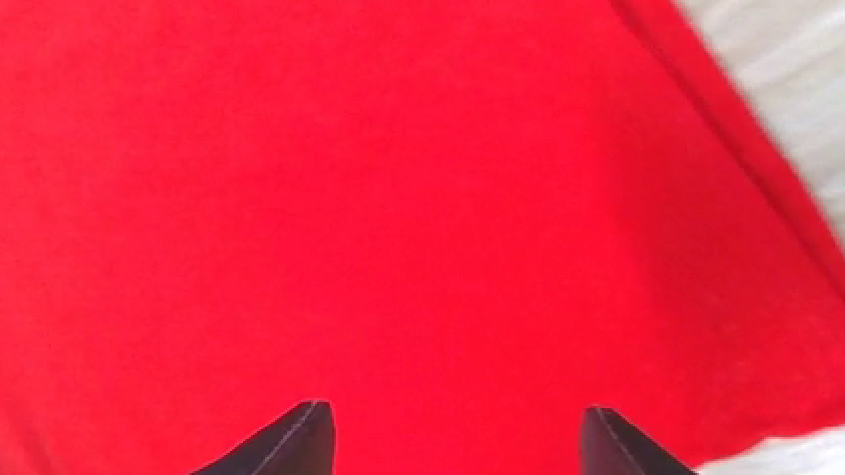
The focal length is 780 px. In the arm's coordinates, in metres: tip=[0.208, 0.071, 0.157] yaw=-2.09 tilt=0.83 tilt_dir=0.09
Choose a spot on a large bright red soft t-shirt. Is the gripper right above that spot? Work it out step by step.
Large bright red soft t-shirt: at (210, 141)
Going straight down, the gripper lands at: (682, 299)
Offset right in the picture ≈ -0.227 m
Offset up in the picture ≈ 0.053 m
Picture right, in the arm's axes = (cos(yaw), sin(yaw)) = (cos(-2.09), sin(-2.09)) = (-0.496, -0.868)
Picture up, in the arm's axes = (-sin(yaw), cos(yaw)) = (0.868, -0.496)
Move = offset right · picture right + offset up · picture up = -0.227 · (-0.496, -0.868) + 0.053 · (0.868, -0.496) = (0.159, 0.171) m
New position = tip + move = (0.208, 0.071) + (0.159, 0.171) = (0.367, 0.242) m
Distance to move = √(0.159² + 0.171²) = 0.233 m
Lined up (within 0.02 m)? 0.233 ≥ 0.02, so no
